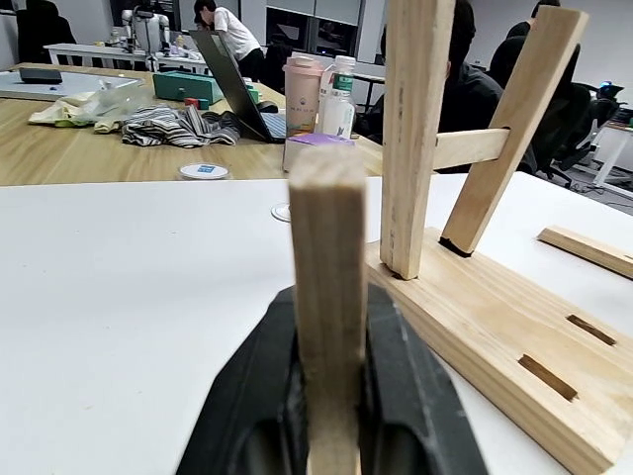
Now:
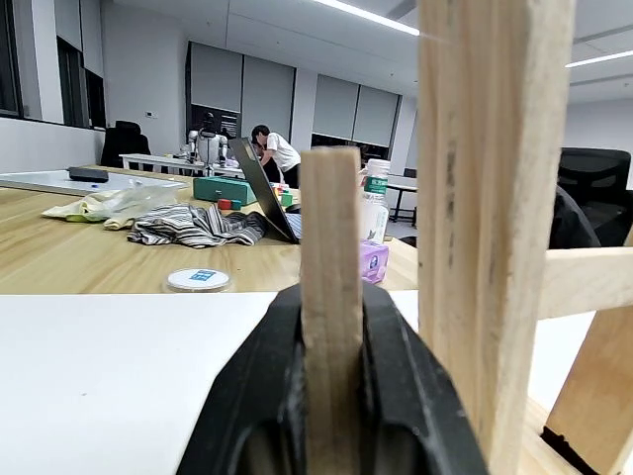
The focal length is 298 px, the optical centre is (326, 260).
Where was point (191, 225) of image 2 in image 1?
[177, 125]
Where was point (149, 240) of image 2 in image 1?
[144, 142]
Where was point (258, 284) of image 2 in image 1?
[250, 175]
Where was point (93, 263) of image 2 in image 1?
[109, 162]
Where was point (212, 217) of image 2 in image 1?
[193, 117]
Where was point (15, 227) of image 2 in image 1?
[13, 135]
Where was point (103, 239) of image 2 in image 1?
[101, 143]
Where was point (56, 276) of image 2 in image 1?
[87, 173]
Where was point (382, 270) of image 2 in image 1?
hidden
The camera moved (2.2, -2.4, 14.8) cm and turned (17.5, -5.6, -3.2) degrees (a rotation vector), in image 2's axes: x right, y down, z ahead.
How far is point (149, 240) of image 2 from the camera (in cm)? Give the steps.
Match in image 1: (144, 142)
Lens distortion: small
Corrected for the turn = (144, 142) rotated by (-17.5, 5.6, 3.2) degrees = (196, 234)
Parallax in x = 196 - 149 = 47 px
Pixels from centre = 196 - 326 = -130 px
Depth = (focal length * move right - pixels from centre * move ahead) / parallax = (298 * 2.2 - (-130) * 14.8) / 47 = (655.6 - (-1924)) / 47 = 2579.6 / 47 = 54.9 cm
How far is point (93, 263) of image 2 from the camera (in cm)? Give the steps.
Match in image 1: (109, 162)
Lens distortion: small
Corrected for the turn = (109, 162) rotated by (-17.5, 5.6, 3.2) degrees = (163, 250)
Parallax in x = 163 - 93 = 70 px
Pixels from centre = 163 - 326 = -163 px
Depth = (focal length * move right - pixels from centre * move ahead) / parallax = (298 * 2.2 - (-163) * 14.8) / 70 = (655.6 - (-2412.4)) / 70 = 3068 / 70 = 43.8 cm
